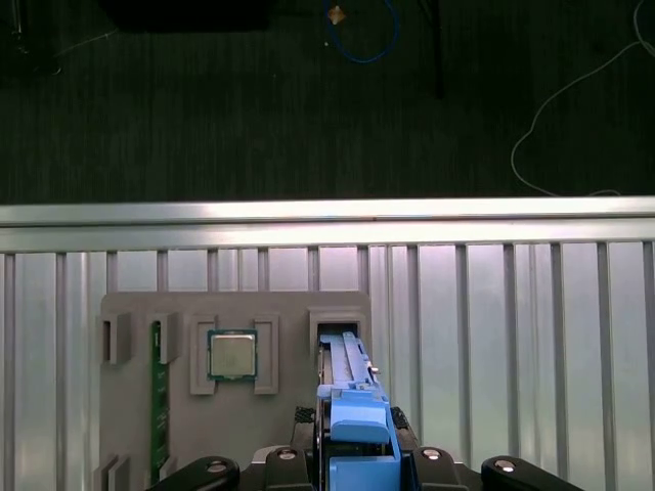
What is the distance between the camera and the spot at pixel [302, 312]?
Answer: Approximately 31.1 cm.
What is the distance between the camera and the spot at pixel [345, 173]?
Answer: Approximately 114.5 cm.
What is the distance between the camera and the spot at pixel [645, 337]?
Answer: Approximately 33.0 cm.
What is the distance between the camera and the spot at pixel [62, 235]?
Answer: Approximately 31.4 cm.
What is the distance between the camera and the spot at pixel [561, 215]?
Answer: Approximately 33.0 cm.
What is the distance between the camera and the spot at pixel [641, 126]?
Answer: Approximately 120.0 cm.
